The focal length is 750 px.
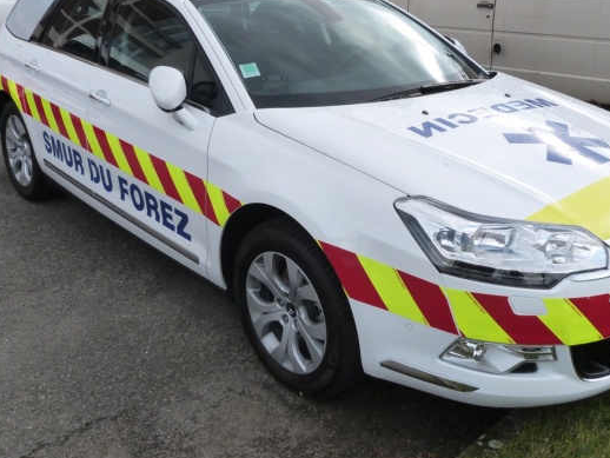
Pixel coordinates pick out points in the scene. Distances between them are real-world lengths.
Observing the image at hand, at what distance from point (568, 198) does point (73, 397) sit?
7.03 ft

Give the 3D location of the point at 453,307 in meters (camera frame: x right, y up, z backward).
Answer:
(0.49, -0.26, -2.50)

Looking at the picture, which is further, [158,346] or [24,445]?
[158,346]

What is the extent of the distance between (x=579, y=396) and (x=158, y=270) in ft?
8.27

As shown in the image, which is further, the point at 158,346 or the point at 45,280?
the point at 45,280

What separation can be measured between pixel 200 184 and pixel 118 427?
3.48ft

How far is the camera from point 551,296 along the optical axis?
8.04ft

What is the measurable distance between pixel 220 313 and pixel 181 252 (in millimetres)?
456

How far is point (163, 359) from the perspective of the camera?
3495 millimetres

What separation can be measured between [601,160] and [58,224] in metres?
3.49

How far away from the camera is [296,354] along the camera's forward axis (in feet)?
10.2

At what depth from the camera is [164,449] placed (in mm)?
2897

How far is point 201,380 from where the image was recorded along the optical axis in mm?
3328

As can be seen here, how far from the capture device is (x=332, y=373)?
2.92m

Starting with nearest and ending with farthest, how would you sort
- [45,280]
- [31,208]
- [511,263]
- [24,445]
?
1. [511,263]
2. [24,445]
3. [45,280]
4. [31,208]

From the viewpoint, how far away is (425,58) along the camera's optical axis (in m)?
3.88

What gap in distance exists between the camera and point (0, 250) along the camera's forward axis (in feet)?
15.2

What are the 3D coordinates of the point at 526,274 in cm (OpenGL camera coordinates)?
(73, -15, -247)

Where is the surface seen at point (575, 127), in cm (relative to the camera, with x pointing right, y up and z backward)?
(120, 45, -328)

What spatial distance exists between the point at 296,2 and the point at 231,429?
2143 millimetres

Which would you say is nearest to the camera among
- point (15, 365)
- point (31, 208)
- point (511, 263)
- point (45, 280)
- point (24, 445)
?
point (511, 263)

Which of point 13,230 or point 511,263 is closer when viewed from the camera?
point 511,263

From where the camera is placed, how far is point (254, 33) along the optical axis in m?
3.54
